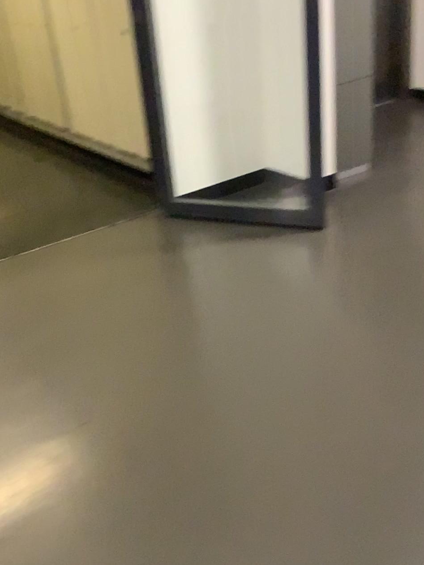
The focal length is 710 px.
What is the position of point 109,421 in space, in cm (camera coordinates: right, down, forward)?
(-35, 47, 241)

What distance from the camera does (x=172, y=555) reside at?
1852mm

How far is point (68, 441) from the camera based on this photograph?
2324 mm

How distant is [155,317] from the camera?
3032mm

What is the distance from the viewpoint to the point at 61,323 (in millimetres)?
3061

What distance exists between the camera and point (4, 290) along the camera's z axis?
3421 mm

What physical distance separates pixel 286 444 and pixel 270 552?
432mm

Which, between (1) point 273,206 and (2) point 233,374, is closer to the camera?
(2) point 233,374

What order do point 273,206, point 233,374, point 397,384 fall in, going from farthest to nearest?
point 273,206
point 233,374
point 397,384

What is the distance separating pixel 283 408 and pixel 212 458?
0.33 metres

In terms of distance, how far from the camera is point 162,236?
12.6 ft

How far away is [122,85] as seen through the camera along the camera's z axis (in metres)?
4.33

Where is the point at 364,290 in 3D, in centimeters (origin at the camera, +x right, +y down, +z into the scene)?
(65, 3, 305)

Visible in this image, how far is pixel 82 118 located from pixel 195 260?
1.89 m

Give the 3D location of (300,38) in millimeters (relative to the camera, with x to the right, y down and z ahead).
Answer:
(492, -1363, 3975)

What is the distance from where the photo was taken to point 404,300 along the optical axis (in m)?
2.92

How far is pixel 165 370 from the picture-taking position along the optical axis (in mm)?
2659

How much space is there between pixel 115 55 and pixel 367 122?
1.57m

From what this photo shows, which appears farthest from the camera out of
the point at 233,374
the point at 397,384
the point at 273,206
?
the point at 273,206

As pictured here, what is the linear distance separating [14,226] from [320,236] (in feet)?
5.99

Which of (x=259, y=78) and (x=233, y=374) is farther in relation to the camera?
(x=259, y=78)

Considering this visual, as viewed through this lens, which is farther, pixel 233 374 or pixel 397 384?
pixel 233 374

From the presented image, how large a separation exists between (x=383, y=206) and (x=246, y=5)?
4.46 ft
